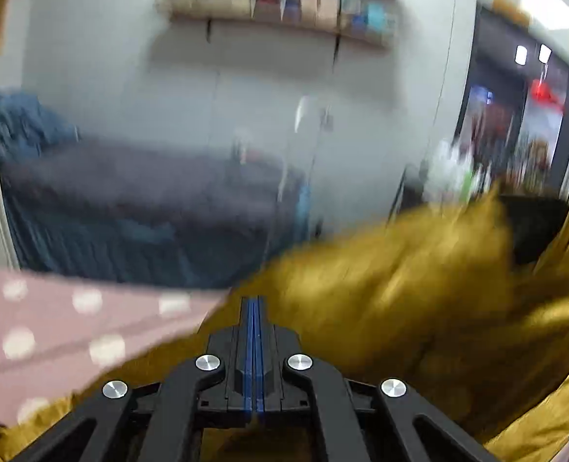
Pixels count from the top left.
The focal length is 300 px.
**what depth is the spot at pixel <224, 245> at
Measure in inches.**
Roughly 38.9 inches.

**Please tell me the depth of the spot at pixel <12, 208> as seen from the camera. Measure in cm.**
Roughly 104.0 centimeters.

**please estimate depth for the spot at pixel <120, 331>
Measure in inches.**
Roughly 19.1 inches.

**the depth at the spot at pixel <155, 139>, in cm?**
Roughly 157.5 centimeters.

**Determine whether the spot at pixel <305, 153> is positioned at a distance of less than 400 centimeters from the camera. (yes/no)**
Yes.

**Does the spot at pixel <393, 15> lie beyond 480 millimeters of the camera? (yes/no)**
Yes.

